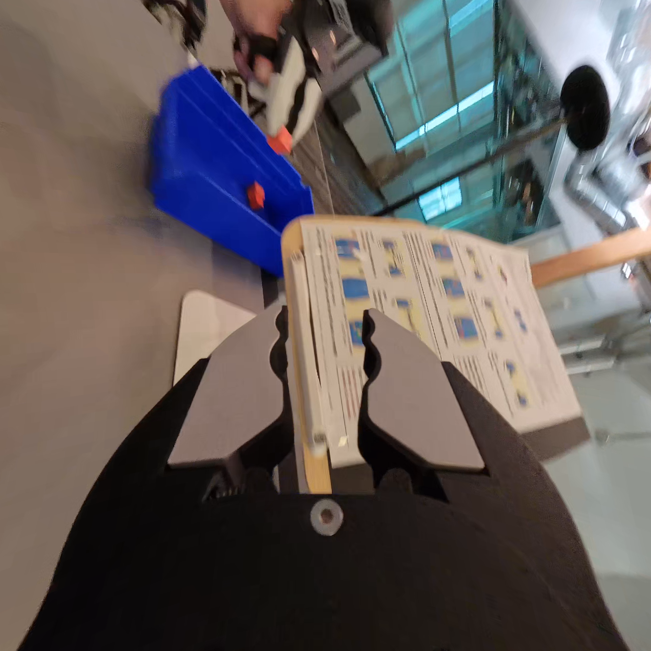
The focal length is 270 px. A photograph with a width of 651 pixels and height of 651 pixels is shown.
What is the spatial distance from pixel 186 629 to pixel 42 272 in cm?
33.7

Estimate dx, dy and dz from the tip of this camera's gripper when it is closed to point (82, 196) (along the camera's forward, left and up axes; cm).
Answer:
(15.8, 26.9, 13.5)

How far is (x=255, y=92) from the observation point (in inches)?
12.87

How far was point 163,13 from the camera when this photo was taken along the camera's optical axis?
631mm

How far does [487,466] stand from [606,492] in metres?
4.84

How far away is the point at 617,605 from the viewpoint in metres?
3.48

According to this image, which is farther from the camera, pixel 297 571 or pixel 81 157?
pixel 81 157

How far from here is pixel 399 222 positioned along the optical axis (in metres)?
0.39

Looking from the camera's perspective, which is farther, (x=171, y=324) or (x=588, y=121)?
(x=588, y=121)

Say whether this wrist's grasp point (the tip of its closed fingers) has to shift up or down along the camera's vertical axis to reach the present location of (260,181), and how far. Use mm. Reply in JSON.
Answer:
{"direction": "up", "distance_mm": 298}

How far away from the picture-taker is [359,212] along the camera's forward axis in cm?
477.2

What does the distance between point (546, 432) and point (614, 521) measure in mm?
4554

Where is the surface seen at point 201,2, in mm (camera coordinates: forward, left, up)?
(628, 286, 743)

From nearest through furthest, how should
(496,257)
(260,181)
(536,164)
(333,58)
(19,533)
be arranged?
(19,533) < (333,58) < (496,257) < (260,181) < (536,164)

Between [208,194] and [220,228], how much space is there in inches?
2.82

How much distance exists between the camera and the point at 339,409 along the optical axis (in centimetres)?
28.0

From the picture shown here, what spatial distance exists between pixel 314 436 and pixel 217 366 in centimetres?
18.1

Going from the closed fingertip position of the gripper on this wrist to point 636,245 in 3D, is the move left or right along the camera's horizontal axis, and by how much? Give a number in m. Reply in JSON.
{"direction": "right", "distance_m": 2.243}

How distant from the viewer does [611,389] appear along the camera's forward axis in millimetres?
3286

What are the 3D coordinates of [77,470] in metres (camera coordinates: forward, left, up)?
(0.234, 0.213, -0.124)

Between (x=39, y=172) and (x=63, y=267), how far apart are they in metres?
0.10

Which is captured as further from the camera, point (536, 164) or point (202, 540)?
point (536, 164)

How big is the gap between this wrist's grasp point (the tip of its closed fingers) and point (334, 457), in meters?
0.18

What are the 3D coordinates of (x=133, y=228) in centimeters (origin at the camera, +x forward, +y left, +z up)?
(34.2, 24.0, 12.2)

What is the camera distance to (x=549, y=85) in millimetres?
3248

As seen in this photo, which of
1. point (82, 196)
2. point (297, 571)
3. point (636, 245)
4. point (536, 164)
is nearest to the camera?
point (297, 571)

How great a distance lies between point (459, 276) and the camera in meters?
0.38
